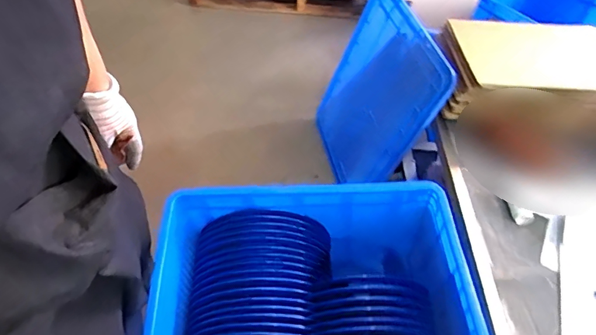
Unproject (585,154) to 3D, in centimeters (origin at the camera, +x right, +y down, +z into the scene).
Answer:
(69.2, -3.0, 100.3)

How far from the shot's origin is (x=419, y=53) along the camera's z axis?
1.079m

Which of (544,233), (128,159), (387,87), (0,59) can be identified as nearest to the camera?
(0,59)

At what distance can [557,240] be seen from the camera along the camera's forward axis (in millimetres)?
868

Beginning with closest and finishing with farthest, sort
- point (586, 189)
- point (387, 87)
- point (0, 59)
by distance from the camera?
point (0, 59)
point (586, 189)
point (387, 87)

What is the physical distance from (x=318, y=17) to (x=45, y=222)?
6.203ft

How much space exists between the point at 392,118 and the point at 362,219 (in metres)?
0.350

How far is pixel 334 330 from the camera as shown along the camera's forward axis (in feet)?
2.670

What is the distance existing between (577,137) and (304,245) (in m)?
0.689

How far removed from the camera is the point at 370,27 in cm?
128.7

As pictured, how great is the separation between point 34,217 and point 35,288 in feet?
0.238

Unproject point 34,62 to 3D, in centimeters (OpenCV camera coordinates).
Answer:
(-15.7, -6.2, 25.1)

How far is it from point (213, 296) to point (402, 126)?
0.649 meters

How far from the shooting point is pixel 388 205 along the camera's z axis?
3.012 feet

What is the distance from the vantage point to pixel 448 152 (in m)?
0.996

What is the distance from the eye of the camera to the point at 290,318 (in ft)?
2.720

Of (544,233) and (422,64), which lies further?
(422,64)

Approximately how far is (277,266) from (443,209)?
0.364m

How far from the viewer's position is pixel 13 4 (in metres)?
0.228

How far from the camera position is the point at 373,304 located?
2.680 feet

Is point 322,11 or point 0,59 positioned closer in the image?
point 0,59

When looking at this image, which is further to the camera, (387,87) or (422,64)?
(387,87)

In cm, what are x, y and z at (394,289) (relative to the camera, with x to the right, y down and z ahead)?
(19.5, 24.5, 85.1)
